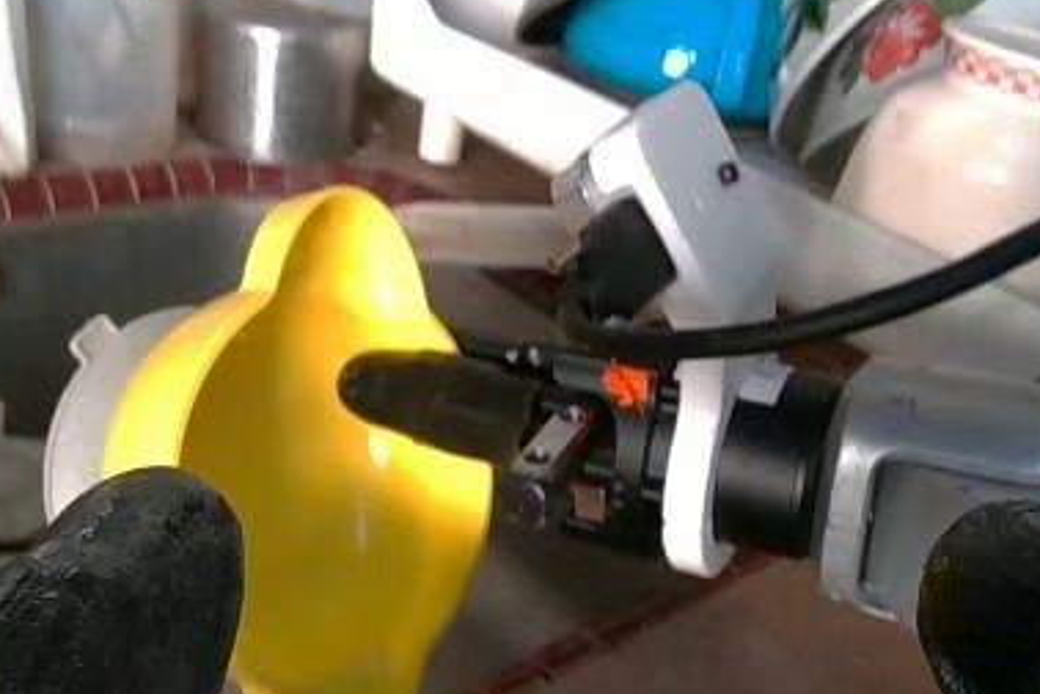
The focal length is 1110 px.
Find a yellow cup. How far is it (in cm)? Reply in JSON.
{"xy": [364, 521], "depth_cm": 32.7}
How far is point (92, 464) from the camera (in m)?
0.28
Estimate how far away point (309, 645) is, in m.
0.31
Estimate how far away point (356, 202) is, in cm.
29.2
